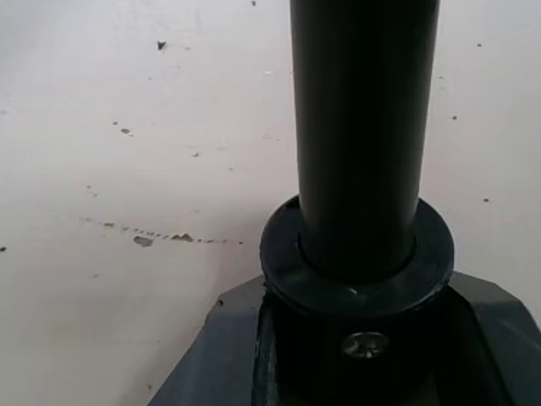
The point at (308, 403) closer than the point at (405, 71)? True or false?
false
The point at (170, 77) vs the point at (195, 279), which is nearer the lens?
the point at (195, 279)
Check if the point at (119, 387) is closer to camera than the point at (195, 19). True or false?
true
